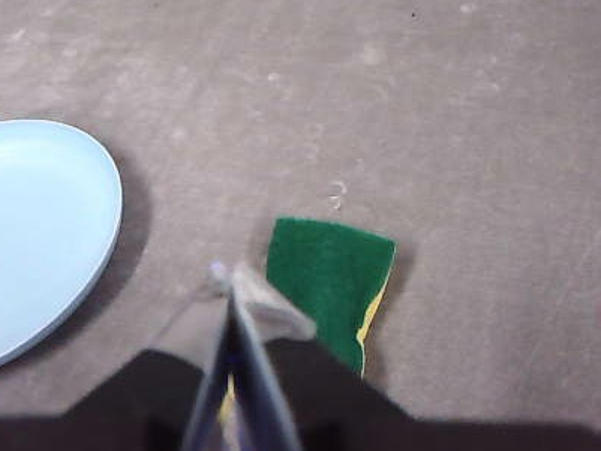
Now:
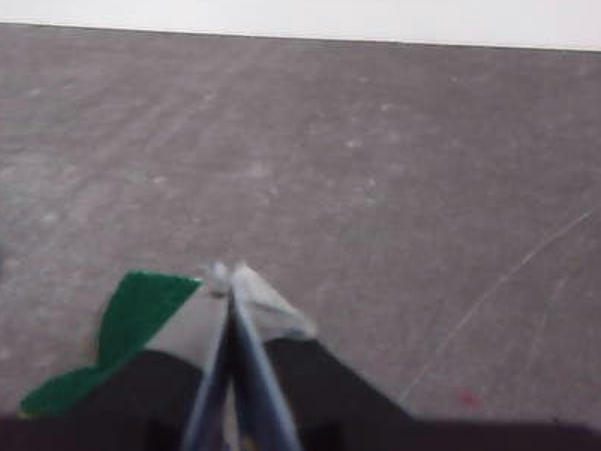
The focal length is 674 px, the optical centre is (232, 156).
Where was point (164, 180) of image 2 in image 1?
[277, 77]
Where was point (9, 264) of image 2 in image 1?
[157, 191]
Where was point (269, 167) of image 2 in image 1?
[381, 49]
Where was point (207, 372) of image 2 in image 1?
on the gripper
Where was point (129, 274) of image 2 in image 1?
[279, 218]
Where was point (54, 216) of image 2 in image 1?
[183, 131]
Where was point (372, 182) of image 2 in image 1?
[494, 60]
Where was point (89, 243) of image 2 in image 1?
[223, 162]
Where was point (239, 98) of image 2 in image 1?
out of view
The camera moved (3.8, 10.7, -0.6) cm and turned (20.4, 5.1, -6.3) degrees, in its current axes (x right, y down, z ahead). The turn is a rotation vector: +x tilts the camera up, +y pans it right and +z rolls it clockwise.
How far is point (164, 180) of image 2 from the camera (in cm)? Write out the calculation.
In image 1: (277, 77)
Lens distortion: small
Without the rotation = (277, 77) rotated by (-20.4, -5.1, 6.3) degrees = (212, 322)
Parallax in y = 322 - 180 = 142 px
Pixels from centre = 322 - 156 = 166 px
Depth = (focal length * move down - pixels from centre * move ahead) / parallax = (674 * 10.7 - 166 * (-0.6)) / 142 = (7211.8 - (-99.6)) / 142 = 7311.4 / 142 = 51.5 cm
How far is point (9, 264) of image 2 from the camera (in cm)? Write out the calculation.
In image 1: (157, 191)
Lens distortion: small
Without the rotation = (157, 191) rotated by (-20.4, -5.1, 6.3) degrees = (68, 436)
Parallax in y = 436 - 264 = 172 px
Pixels from centre = 436 - 156 = 280 px
Depth = (focal length * move down - pixels from centre * move ahead) / parallax = (674 * 10.7 - 280 * (-0.6)) / 172 = (7211.8 - (-168)) / 172 = 7379.8 / 172 = 42.9 cm
